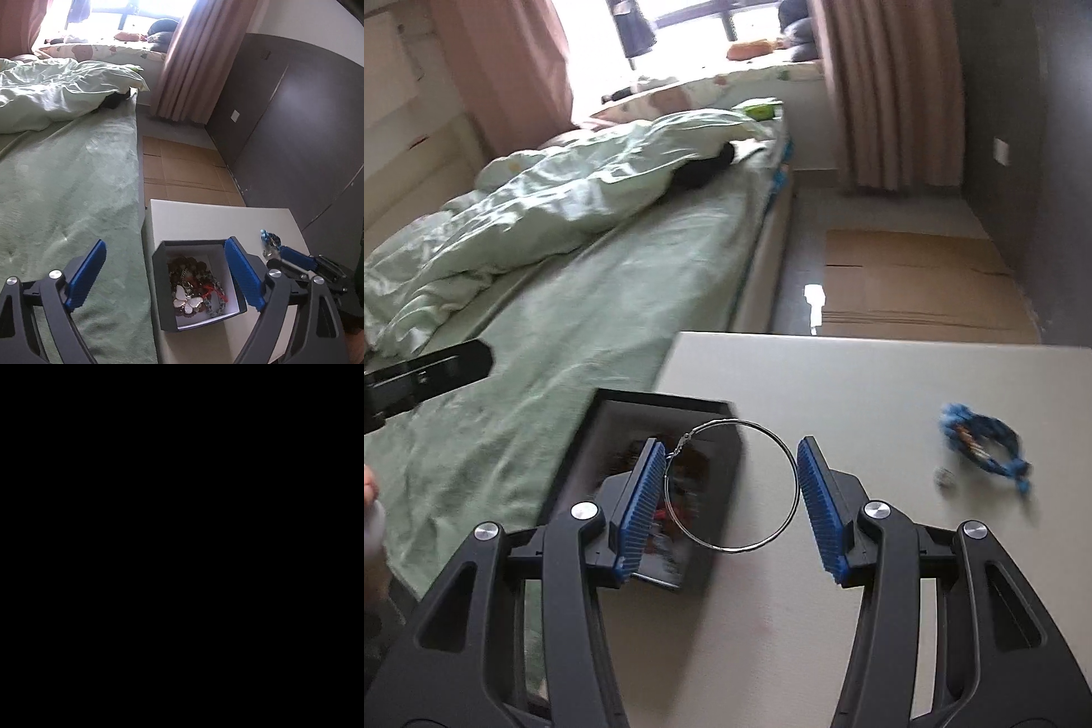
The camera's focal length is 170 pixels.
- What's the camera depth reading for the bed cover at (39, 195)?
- It's roughly 9.1in from the lens.
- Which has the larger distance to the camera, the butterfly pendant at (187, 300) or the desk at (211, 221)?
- The desk is further away.
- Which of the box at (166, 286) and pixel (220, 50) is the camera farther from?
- Pixel (220, 50), it's more distant.
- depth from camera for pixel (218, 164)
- 54.9in or so.
